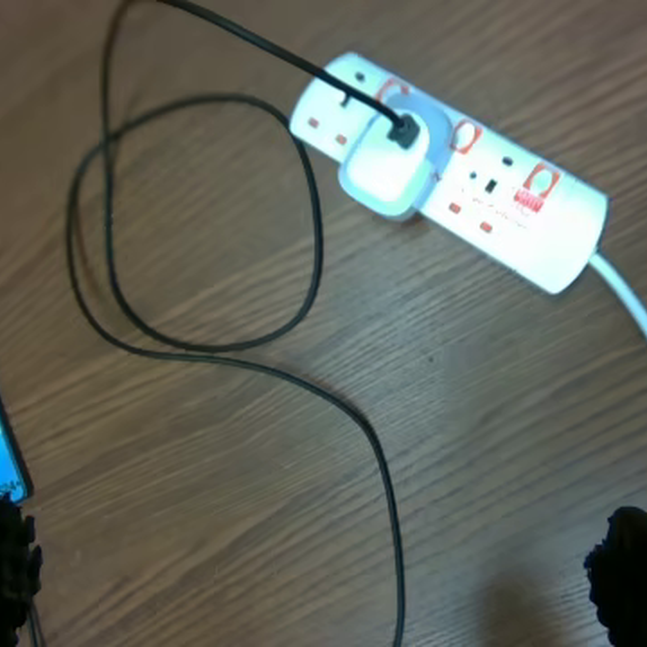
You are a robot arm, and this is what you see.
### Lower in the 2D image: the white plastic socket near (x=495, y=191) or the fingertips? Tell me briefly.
In the 2D image, the fingertips appear lower than the white plastic socket near (x=495, y=191).

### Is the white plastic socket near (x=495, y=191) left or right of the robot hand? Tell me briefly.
Right, that's it.

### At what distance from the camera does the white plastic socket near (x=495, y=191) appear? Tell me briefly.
Depth: 0.348 metres.

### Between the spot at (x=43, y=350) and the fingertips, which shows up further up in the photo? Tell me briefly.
The spot at (x=43, y=350) is further up in the photo.

